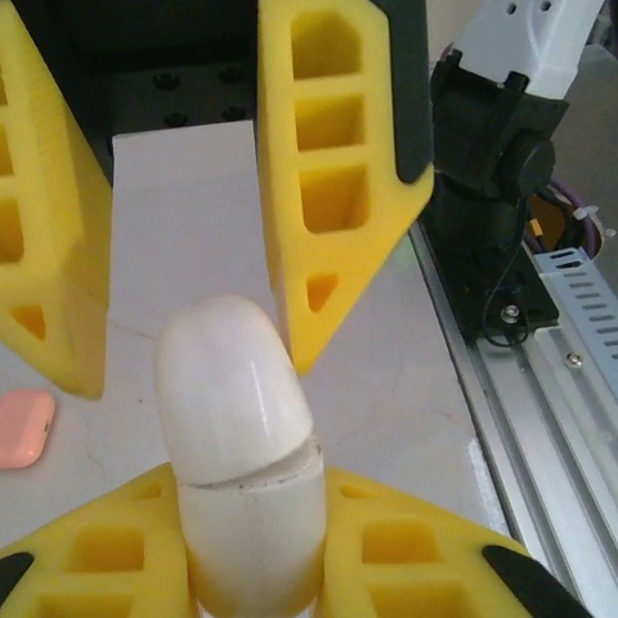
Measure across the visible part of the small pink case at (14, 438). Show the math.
Physical size ≈ 5.7 cm
Edge pixels: (5, 468), (31, 390)
Size in the image = √((31 - 5)² + (468 - 390)²) = 82 px
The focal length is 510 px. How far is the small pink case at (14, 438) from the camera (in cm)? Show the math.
Depth = focal length · physical size / size in the image = 510 · 5.7 / 82 = 35.5 cm
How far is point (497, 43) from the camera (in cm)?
29.9
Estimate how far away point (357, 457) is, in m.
0.33
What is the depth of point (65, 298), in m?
0.08
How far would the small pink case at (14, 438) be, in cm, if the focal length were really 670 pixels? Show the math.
Depth = focal length · physical size / size in the image = 670 · 5.7 / 82 = 46.6 cm
